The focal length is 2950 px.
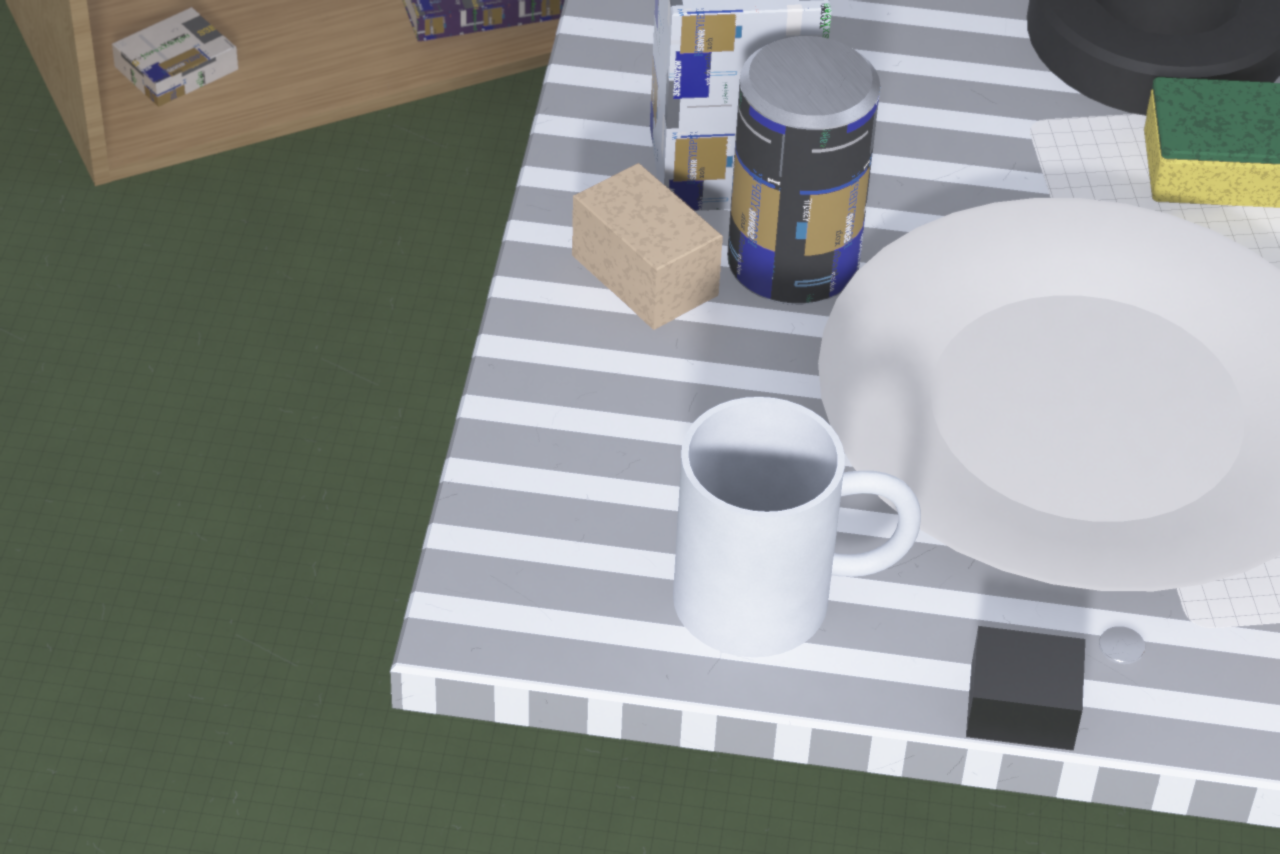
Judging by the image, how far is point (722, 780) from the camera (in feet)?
6.879

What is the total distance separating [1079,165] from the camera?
5.020 feet

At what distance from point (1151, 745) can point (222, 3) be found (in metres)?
1.592

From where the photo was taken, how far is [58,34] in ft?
8.058

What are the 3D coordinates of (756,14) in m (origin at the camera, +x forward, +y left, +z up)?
(1.407, -0.056, 0.197)

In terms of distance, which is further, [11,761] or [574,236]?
[11,761]

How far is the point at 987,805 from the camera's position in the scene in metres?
2.089

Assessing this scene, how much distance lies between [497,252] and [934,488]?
1.150 m

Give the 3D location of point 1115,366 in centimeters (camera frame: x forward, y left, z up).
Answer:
(142.4, -22.9, 2.9)

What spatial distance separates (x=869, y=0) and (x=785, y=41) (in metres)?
0.231

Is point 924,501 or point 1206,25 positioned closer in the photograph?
point 924,501

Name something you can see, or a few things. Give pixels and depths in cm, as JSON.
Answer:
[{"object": "plate", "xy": [1069, 391], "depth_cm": 141.2}, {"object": "mug", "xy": [776, 555], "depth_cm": 125.0}]

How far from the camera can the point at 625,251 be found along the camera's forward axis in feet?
4.672

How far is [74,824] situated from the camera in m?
2.054

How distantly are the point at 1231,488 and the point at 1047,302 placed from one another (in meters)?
0.144

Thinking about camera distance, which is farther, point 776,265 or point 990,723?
point 776,265

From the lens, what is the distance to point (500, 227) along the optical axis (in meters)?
2.484

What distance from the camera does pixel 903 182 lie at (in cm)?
151.7
